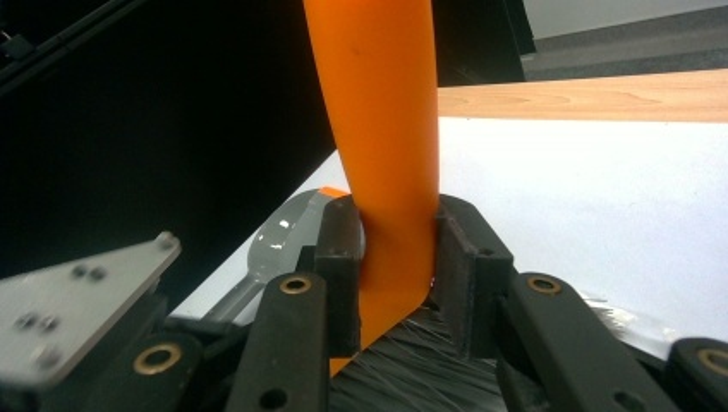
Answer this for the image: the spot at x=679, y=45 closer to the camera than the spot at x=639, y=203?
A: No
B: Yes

A

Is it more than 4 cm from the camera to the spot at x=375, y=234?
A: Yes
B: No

A

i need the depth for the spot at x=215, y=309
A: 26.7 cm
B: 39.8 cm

B

